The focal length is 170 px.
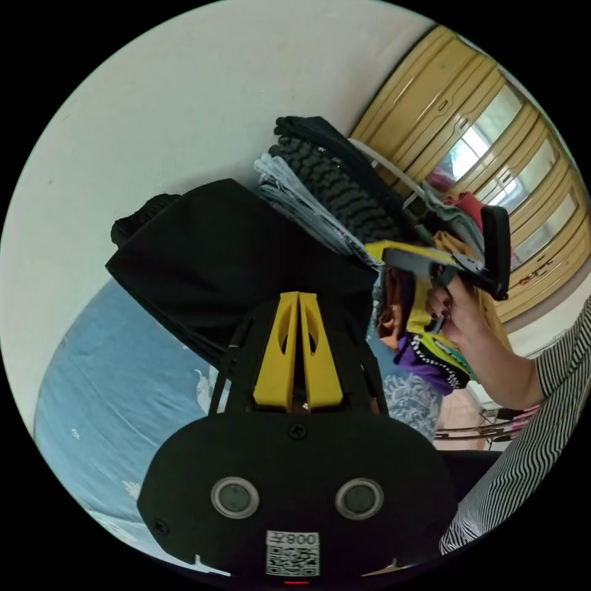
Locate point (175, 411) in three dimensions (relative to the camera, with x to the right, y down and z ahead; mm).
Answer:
(-336, 298, 343)

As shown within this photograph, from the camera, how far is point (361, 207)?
39.6cm

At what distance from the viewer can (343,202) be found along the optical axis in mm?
403

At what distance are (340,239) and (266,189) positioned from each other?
0.875ft

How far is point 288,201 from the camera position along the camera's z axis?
456mm

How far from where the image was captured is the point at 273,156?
1.296ft

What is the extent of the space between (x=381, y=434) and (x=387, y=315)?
546 millimetres

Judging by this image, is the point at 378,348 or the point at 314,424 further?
the point at 378,348

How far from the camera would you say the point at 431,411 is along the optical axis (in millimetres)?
550

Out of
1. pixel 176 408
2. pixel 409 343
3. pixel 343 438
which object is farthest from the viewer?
pixel 409 343

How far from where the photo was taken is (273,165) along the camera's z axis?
16.20 inches

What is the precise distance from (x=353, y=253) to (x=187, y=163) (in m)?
0.582

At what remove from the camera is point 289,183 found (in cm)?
43.6

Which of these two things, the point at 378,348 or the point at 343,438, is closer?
the point at 343,438

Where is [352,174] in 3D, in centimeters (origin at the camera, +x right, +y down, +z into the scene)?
(13.6, -32.2, 35.6)

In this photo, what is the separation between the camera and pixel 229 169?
1.484 feet

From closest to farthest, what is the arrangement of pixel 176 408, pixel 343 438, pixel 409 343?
pixel 343 438, pixel 176 408, pixel 409 343

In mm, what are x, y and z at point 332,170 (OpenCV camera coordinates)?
(84, -332, 359)

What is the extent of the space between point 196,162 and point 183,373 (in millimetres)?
631

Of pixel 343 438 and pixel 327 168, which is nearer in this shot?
pixel 343 438

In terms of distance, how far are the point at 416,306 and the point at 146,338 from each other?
77.6 centimetres

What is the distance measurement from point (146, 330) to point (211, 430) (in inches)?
20.83

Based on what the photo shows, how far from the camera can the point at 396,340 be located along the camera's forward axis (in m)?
0.489
